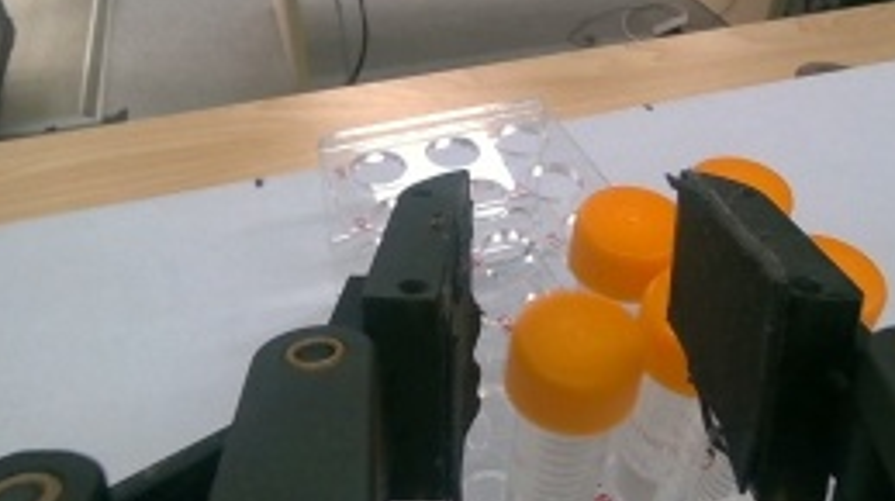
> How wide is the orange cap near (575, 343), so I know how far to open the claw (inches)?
About 0.8 in across.
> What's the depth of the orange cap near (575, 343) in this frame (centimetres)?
It's about 11.8 cm away.
